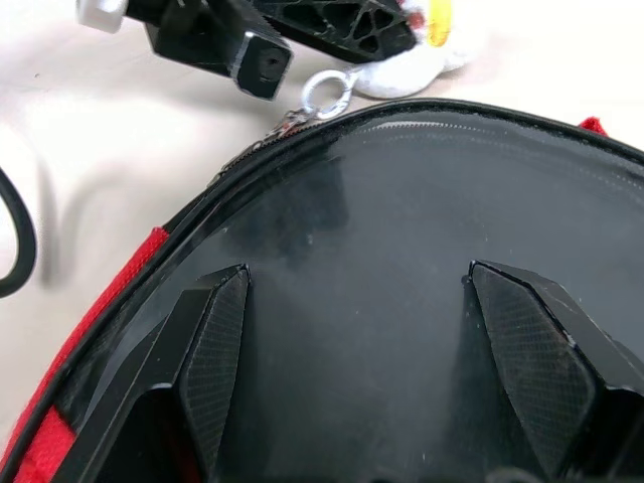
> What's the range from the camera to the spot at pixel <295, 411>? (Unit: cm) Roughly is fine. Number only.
9
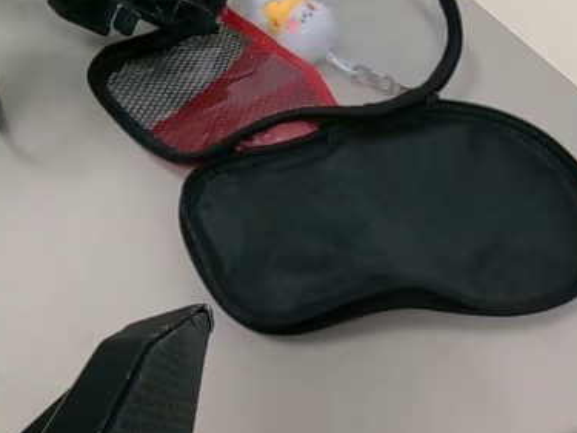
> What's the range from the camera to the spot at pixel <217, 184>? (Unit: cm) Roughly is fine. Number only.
34
